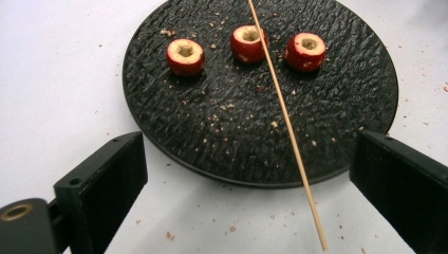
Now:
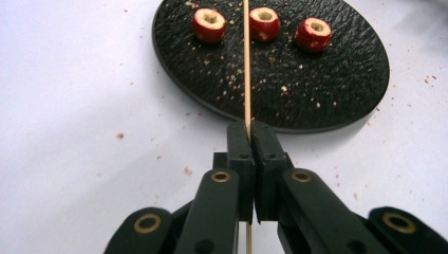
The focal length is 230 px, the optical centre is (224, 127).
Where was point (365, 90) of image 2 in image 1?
[369, 117]
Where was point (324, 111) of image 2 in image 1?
[321, 151]
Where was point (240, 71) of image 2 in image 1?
[223, 107]
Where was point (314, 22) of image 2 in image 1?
[305, 38]
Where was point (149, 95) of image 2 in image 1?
hidden
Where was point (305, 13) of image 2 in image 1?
[297, 22]
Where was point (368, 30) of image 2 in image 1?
[371, 37]
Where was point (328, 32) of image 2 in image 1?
[322, 49]
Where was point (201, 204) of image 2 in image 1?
on the gripper
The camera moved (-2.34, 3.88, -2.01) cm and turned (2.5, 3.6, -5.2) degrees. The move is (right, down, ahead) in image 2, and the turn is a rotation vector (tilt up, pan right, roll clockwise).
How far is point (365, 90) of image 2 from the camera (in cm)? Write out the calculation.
In image 1: (369, 117)
Lens distortion: small
Corrected for the turn = (369, 117) rotated by (-2.5, -3.6, 5.2) degrees = (349, 139)
Disparity in y = 139 - 90 = 49 px
Pixels from centre = 139 - 127 = 12 px
Depth = (focal length · move down - pixels from centre · move ahead) / disparity = (230 · 3.88 - 12 · (-2.01)) / 49 = (892.4 - (-24.12)) / 49 = 916.52 / 49 = 18.7 cm
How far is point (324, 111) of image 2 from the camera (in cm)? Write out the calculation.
In image 1: (321, 151)
Lens distortion: small
Corrected for the turn = (321, 151) rotated by (-2.5, -3.6, 5.2) degrees = (302, 168)
Disparity in y = 168 - 111 = 57 px
Pixels from centre = 168 - 127 = 41 px
Depth = (focal length · move down - pixels from centre · move ahead) / disparity = (230 · 3.88 - 41 · (-2.01)) / 57 = (892.4 - (-82.41)) / 57 = 974.81 / 57 = 17.1 cm
